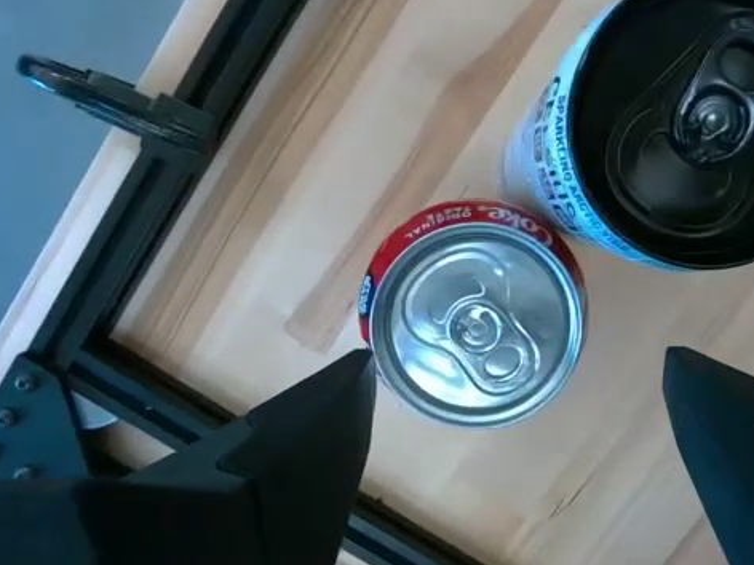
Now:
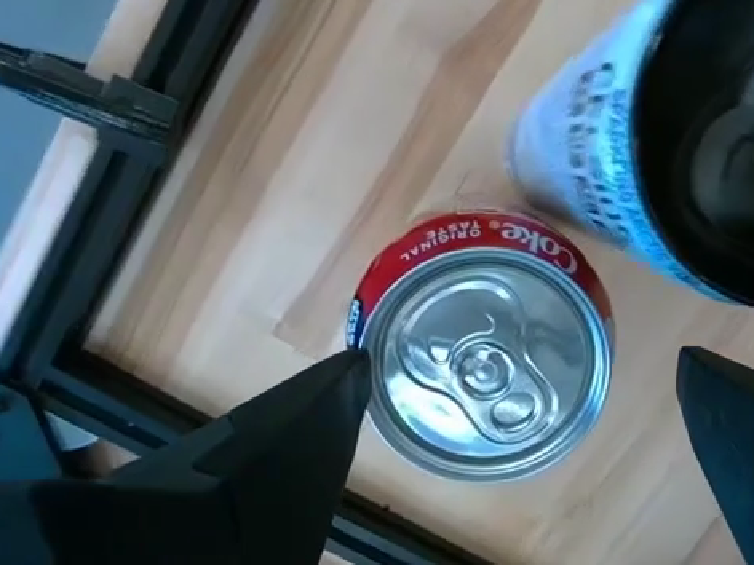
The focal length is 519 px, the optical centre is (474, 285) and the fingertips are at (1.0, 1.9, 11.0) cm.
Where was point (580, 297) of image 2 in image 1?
[556, 264]
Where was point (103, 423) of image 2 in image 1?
[123, 405]
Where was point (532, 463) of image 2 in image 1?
[519, 411]
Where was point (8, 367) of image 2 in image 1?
[43, 349]
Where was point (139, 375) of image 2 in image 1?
[158, 364]
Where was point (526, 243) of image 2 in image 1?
[509, 221]
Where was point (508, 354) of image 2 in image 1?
[496, 313]
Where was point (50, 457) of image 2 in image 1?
[73, 434]
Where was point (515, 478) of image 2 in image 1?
[504, 423]
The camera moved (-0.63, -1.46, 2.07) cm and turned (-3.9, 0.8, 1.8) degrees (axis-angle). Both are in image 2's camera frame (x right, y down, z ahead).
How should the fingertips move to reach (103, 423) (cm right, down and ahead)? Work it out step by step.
Same point in image 1: (123, 405)
Lens distortion: small
Without the rotation = (123, 405) rotated by (3.9, -0.8, -1.8) degrees = (121, 380)
Parallax in y = 380 - 423 = -43 px
Pixels from centre = 380 - 285 = 95 px
Depth = (focal length × move down - pixels from centre × move ahead) / parallax = (519 × (-1.46) - 95 × 2.07) / (-43) = (-757.74 - 196.65) / (-43) = -954.39 / (-43) = 22.2 cm
Right of the camera ≈ -16.1 cm
Down from the camera ≈ 6.0 cm
Offset = (right, down, depth) - fingertips = (-16.1, 6.0, 22.2) - (1.0, 1.9, 11.0) = (-17.1, 4.1, 11.2) cm
Between the fingers? no
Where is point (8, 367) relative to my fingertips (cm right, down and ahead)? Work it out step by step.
Same point in image 1: (43, 349)
Lens distortion: small
Without the rotation = (43, 349) rotated by (3.9, -0.8, -1.8) degrees = (35, 328)
Parallax in y = 328 - 367 = -39 px
Pixels from centre = 328 - 285 = 43 px
Depth = (focal length × move down - pixels from centre × move ahead) / parallax = (519 × (-1.46) - 43 × 2.07) / (-39) = (-757.74 - 89.01) / (-39) = -846.75 / (-39) = 21.7 cm
Right of the camera ≈ -19.8 cm
Down from the camera ≈ 3.5 cm
Offset = (right, down, depth) - fingertips = (-19.8, 3.5, 21.7) - (1.0, 1.9, 11.0) = (-20.8, 1.6, 10.7) cm
Between the fingers? no
